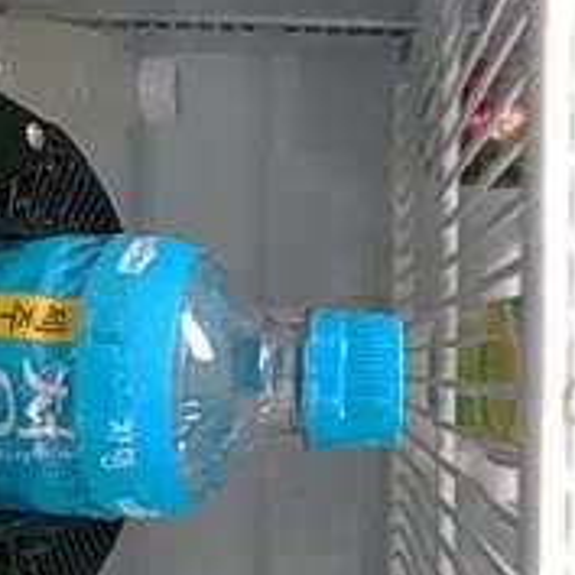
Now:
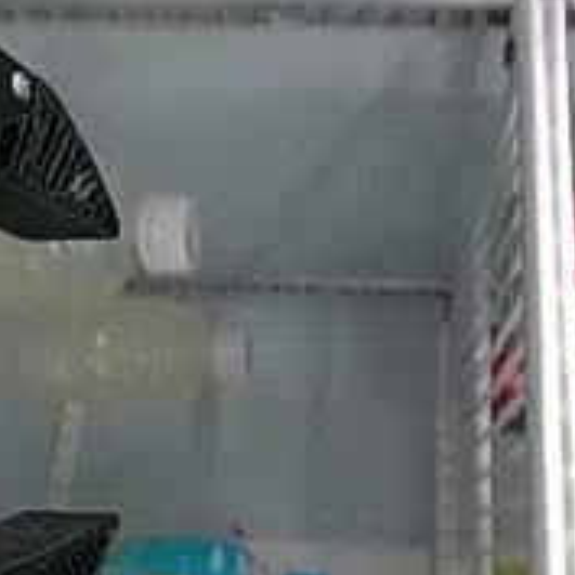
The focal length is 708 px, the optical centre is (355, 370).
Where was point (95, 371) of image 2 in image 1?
out of view
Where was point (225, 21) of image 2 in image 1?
out of view
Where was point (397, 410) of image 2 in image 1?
[350, 171]
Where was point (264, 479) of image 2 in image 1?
[207, 248]
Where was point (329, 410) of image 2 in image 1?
[275, 172]
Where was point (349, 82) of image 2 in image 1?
out of view
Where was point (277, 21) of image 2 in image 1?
out of view
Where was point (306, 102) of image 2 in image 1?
out of view
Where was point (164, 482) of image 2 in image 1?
hidden
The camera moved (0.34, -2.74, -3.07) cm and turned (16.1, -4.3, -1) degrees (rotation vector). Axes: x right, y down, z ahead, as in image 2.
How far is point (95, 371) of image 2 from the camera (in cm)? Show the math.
Same point in image 1: out of view, so can't triangulate
Depth ≈ 38.2 cm
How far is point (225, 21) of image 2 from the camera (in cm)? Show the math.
Same point in image 1: out of view, so can't triangulate
Depth ≈ 28.0 cm
